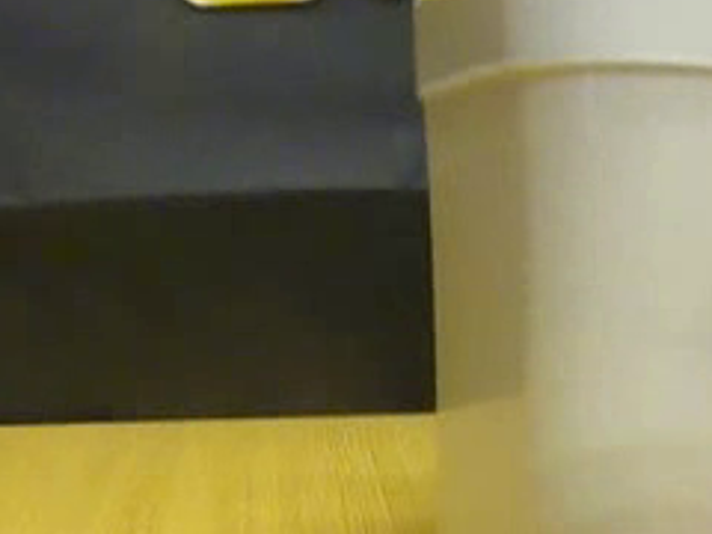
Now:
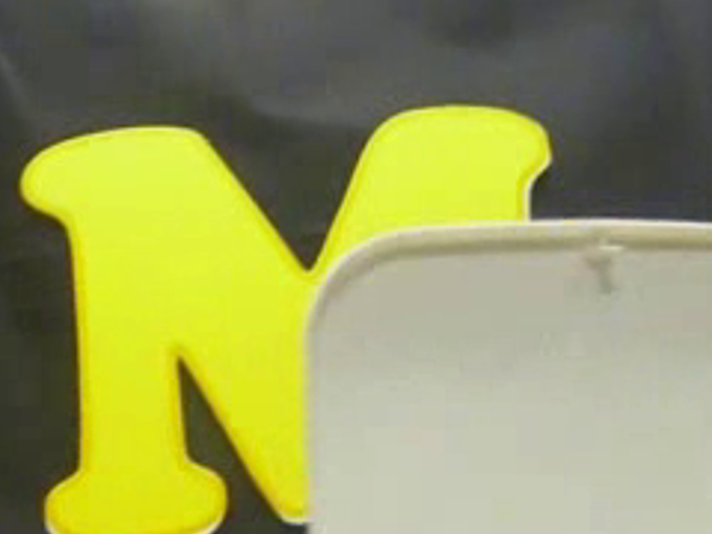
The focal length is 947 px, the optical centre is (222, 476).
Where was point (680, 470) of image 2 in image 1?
out of view
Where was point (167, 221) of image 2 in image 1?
out of view
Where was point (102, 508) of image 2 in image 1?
out of view
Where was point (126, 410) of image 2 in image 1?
out of view
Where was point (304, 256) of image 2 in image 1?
out of view
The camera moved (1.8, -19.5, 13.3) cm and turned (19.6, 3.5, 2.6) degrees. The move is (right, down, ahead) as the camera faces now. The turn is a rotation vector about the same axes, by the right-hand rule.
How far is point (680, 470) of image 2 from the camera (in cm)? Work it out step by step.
Match in image 1: out of view, so can't triangulate
Depth by eye ~ 26.0 cm
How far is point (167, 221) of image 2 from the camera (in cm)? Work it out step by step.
Match in image 1: out of view, so can't triangulate
Depth by eye ~ 57.2 cm
